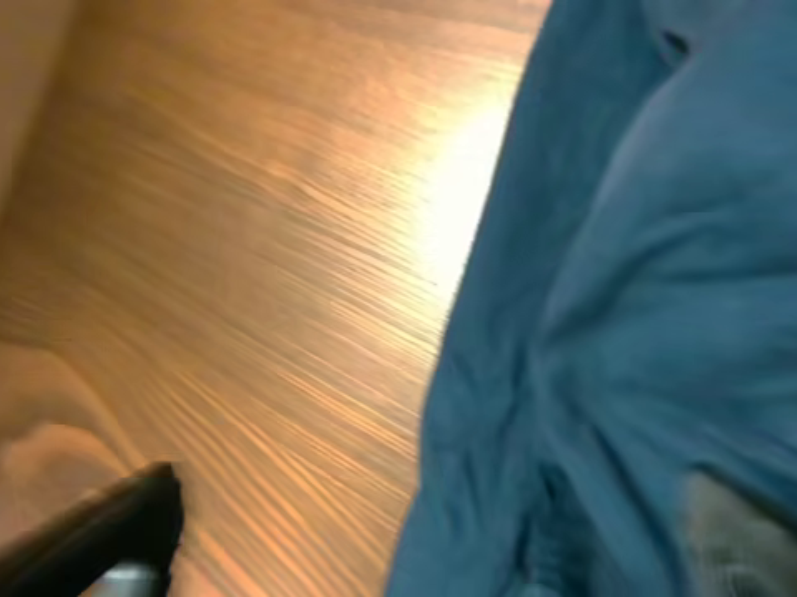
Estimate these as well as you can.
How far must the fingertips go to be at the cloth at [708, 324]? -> 16.1 cm
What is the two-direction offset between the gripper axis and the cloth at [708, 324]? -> right by 10.8 cm, down by 3.0 cm
